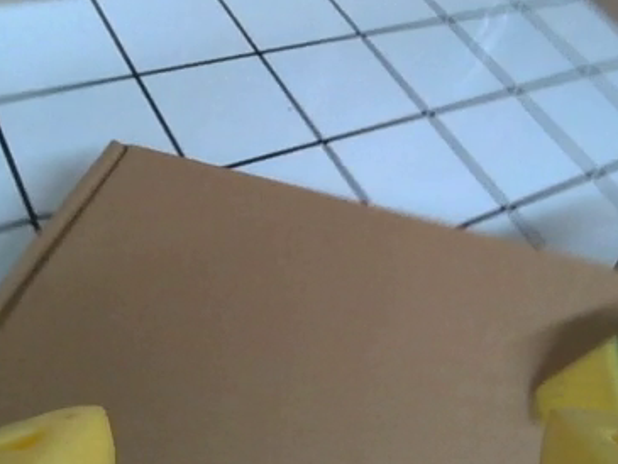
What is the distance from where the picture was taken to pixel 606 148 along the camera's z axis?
548 millimetres

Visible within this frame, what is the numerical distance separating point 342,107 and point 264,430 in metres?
0.304

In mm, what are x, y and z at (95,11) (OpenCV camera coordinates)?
(-163, -169, 504)

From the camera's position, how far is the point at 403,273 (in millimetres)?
300

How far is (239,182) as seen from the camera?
0.333 meters

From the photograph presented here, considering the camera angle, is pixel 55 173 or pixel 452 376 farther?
pixel 55 173

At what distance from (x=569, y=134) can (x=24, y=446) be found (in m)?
0.540

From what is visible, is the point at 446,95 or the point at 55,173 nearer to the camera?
the point at 55,173

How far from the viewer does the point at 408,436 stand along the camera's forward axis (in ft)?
0.835

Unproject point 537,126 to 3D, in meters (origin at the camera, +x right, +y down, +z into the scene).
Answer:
(0.189, -0.087, 0.545)

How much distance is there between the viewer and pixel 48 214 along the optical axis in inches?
15.33

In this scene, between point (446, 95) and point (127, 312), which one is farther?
point (446, 95)

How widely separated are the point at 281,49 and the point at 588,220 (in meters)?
0.268

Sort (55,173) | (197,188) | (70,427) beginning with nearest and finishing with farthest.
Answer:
(70,427) → (197,188) → (55,173)

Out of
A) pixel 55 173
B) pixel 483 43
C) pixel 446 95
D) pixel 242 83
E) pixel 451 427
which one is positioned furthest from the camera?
pixel 483 43

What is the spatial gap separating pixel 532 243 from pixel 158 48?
1.005 ft

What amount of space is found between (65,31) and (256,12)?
154 millimetres

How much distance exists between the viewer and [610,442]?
0.079 metres

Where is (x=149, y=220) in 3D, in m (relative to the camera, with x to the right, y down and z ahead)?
(-0.075, -0.005, 0.318)

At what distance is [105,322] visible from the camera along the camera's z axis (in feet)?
0.926

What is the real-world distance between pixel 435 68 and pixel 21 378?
41.7 cm

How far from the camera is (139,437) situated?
0.823ft

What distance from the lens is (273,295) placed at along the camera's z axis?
0.292 m
